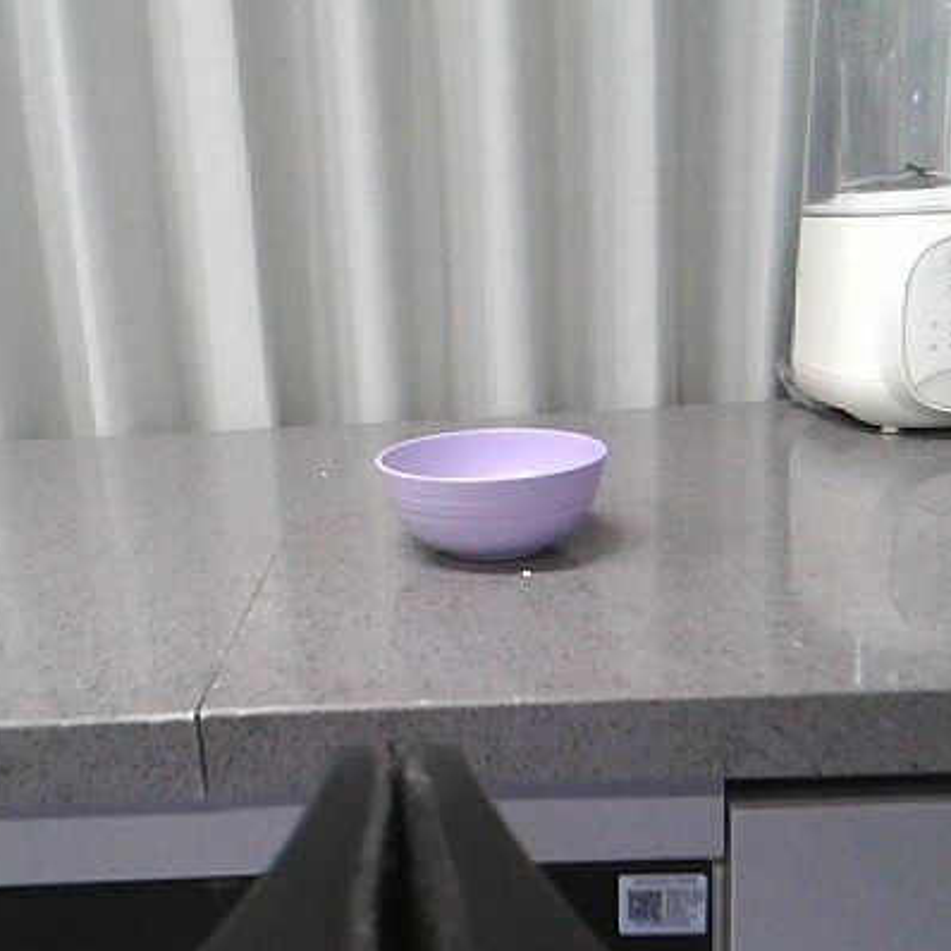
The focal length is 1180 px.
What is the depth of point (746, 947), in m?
0.529
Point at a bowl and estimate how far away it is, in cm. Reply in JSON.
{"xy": [488, 495], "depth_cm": 62.4}
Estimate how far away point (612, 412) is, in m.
1.083
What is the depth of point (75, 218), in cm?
107.1
